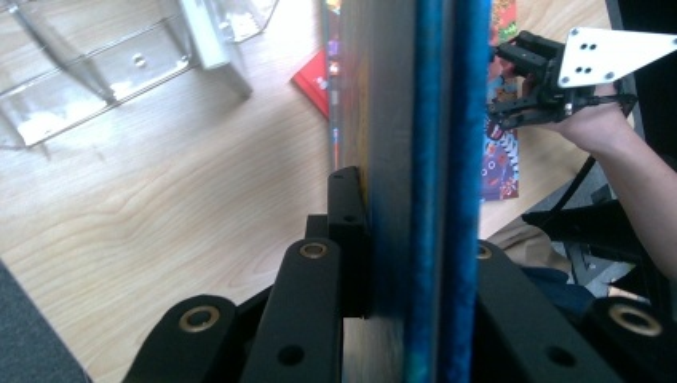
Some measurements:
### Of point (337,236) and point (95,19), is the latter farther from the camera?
Yes

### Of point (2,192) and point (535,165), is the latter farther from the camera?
Yes

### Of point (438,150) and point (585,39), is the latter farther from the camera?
Yes

